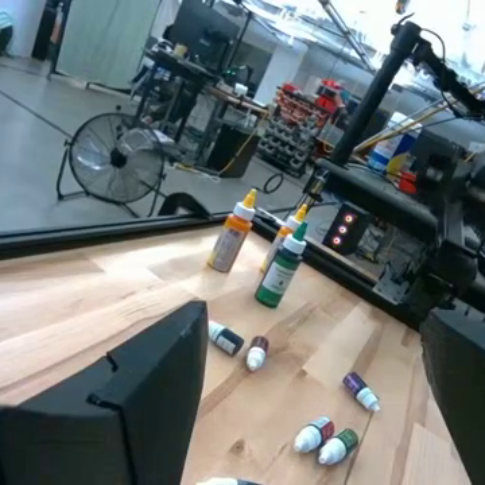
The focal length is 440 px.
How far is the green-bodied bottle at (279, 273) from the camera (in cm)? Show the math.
Physical span ≈ 12.3 cm
Opposite edges: (263, 304), (306, 223)
Apparent span = √((306 - 263)² + (304 - 223)²) = 92 px
Depth = focal length · physical span / apparent span = 440 · 12.3 / 92 = 58.8 cm
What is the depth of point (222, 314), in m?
0.515
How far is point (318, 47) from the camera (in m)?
4.441
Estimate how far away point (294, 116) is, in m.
4.247
